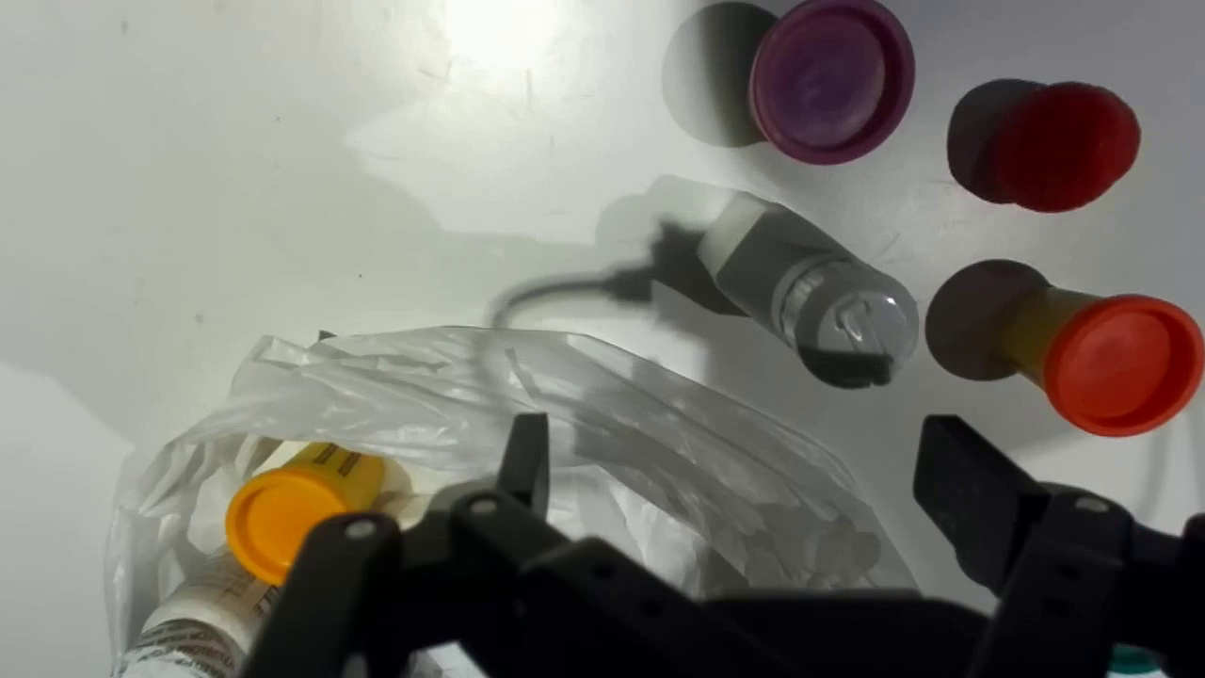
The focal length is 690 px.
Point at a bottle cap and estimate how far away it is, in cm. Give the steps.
Location: (859, 314)
Edges: (786, 292), (909, 355)
Span in pixels = sqrt((909 - 786)^2 + (355 - 292)^2) = 138 px
Real span: about 3.6 cm
Depth = focal length * real span / span in pixels = 690 * 3.6 / 138 = 18.0 cm
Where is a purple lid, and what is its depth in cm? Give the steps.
Location: (834, 81)
Edges: (748, 82), (913, 82)
Span in pixels = 913 - 748 = 165 px
Real span: about 5.1 cm
Depth = focal length * real span / span in pixels = 690 * 5.1 / 165 = 21.3 cm
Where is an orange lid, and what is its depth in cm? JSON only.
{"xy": [1125, 366], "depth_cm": 24.6}
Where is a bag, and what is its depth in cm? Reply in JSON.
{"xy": [395, 401], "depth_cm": 25.8}
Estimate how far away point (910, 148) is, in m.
0.275
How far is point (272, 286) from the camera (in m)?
0.299
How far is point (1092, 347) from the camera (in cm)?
24.4
